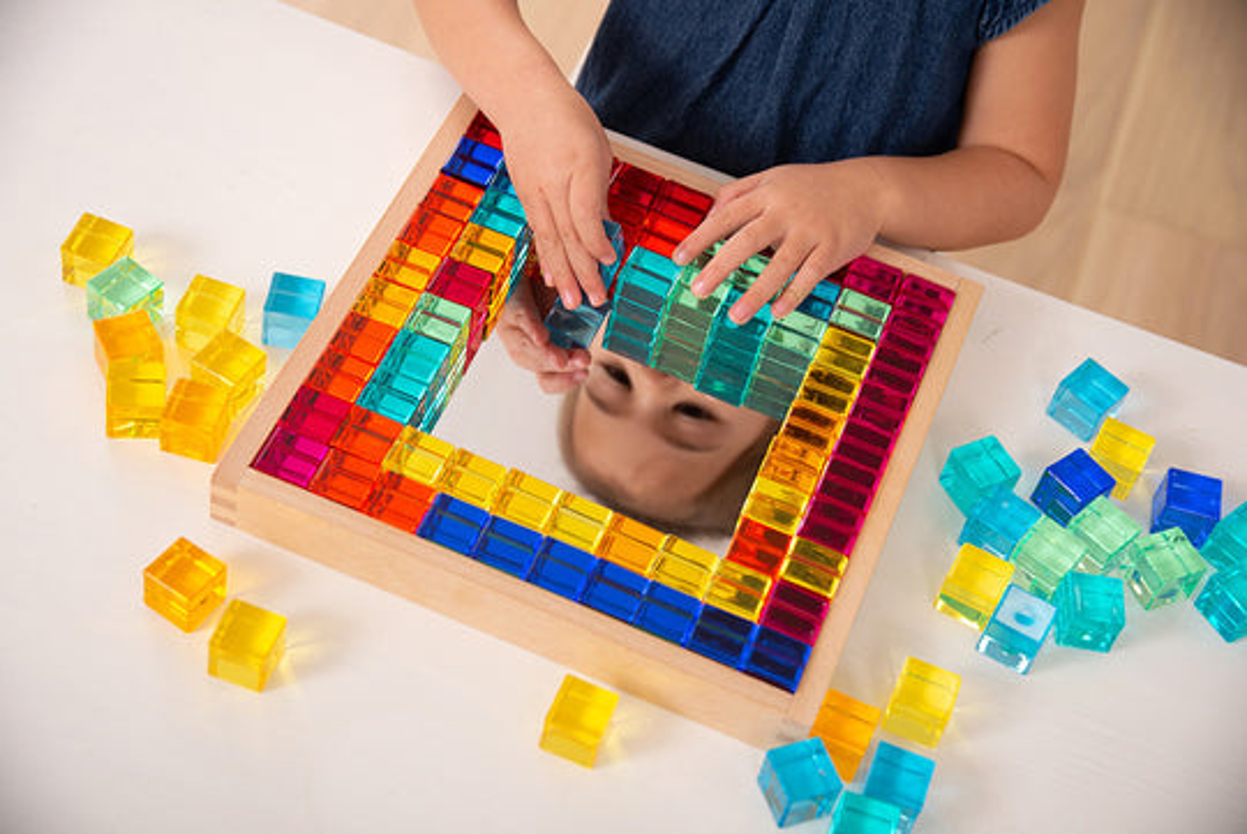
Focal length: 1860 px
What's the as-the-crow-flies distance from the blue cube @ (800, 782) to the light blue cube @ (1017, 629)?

0.133 meters

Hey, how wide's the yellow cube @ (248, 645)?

0.030 meters

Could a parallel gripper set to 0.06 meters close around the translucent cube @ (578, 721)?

yep

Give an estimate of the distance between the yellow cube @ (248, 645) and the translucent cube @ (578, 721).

0.140 meters

